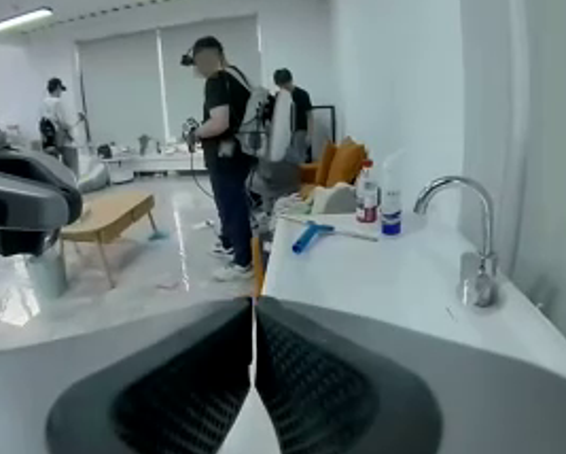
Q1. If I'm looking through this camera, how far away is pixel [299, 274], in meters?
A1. That's 0.822 m.

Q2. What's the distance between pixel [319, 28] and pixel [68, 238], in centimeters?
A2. I get 348.9 cm.

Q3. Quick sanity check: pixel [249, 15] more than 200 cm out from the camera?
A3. yes

